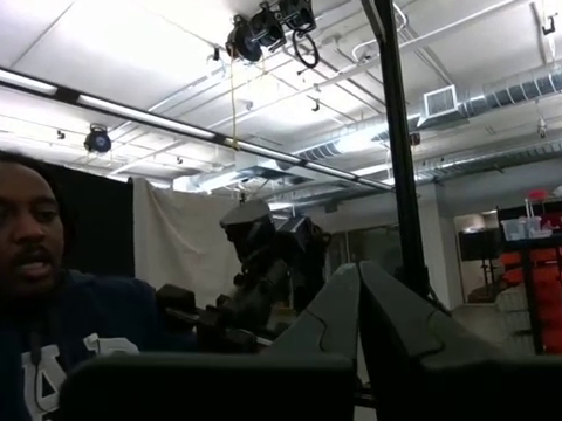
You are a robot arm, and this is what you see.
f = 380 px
The spot at pixel [535, 173] and the spot at pixel [382, 292] differ in depth, and the closer of them is the spot at pixel [382, 292].
For the spot at pixel [79, 53] versus the spot at pixel [345, 204], closer to the camera is the spot at pixel [79, 53].
Relative to the camera, the spot at pixel [515, 250] sits at a depth of 2.73 m.
From the lens, the spot at pixel [283, 115] is about 4.06 m away.
The segment joining the spot at pixel [283, 115] and the spot at pixel [535, 173] has a length of 3.25 m.
The spot at pixel [16, 29] has a depth from the camera of 2.82 m.
The distance separating the spot at pixel [382, 292] and the spot at pixel [345, 204] is roughly 4.98 m.
